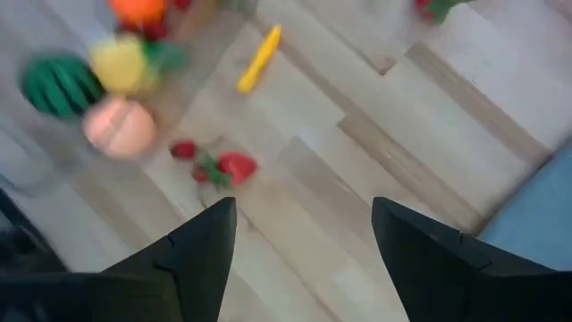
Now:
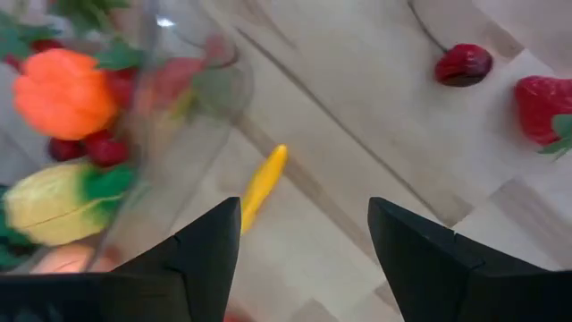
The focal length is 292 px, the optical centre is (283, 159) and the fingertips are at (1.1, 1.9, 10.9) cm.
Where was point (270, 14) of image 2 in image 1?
out of view
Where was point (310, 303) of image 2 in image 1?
[293, 139]
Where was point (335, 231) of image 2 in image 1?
[311, 85]
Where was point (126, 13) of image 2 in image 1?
out of view
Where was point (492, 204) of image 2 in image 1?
[407, 59]
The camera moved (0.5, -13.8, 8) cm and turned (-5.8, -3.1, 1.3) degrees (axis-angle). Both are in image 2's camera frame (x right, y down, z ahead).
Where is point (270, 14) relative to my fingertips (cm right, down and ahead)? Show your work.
Match in image 1: out of view, so can't triangulate
Depth: about 16.7 cm
Right of the camera = (x - centre x) * depth / focal length = (270 - 283) * 16.7 / 292 = -0.7 cm
Down from the camera = (y - centre y) * depth / focal length = (14 - 159) * 16.7 / 292 = -8.3 cm
From the fingertips = (right, down, depth) - fingertips = (-0.7, -8.3, 16.7) - (1.1, 1.9, 10.9) = (-1.8, -10.2, 5.8) cm
If I closed now, would that point be between the fingertips? no
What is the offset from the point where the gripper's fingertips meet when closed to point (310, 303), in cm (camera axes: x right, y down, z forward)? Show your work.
Match in image 1: (293, 139)
Lens distortion: small
With the camera's turn undone = (293, 139) rotated by (5.8, 3.1, -1.3) degrees = (308, 108)
Parallax in y = 108 - 303 = -195 px
Pixels from centre = 108 - 159 = -51 px
Depth = (focal length * move down - pixels from centre * move ahead) / parallax = (292 * (-13.8) - (-51) * 8) / (-195) = (-4029.6 - (-408)) / (-195) = -3621.6 / (-195) = 18.6 cm
Right of the camera = (x - centre x) * depth / focal length = (310 - 283) * 18.6 / 292 = 1.7 cm
Down from the camera = (y - centre y) * depth / focal length = (303 - 159) * 18.6 / 292 = 9.2 cm
From the fingertips = (right, down, depth) - fingertips = (1.7, 9.2, 18.6) - (1.1, 1.9, 10.9) = (0.6, 7.3, 7.7) cm
If I closed now, would that point be between the fingertips? no
